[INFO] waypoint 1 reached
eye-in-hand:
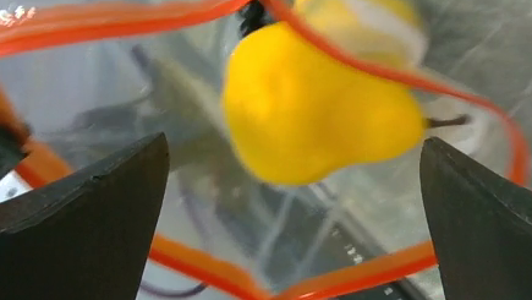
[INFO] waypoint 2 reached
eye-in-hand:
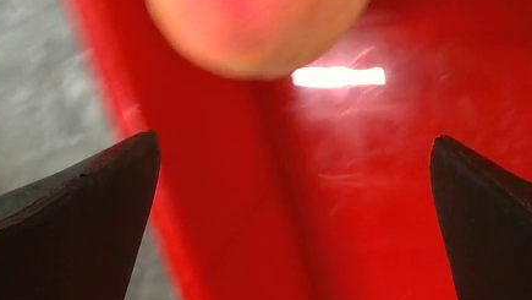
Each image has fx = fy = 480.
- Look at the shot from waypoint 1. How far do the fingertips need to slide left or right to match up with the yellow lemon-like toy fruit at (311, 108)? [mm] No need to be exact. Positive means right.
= 6
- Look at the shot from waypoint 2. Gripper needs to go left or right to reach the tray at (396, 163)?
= right
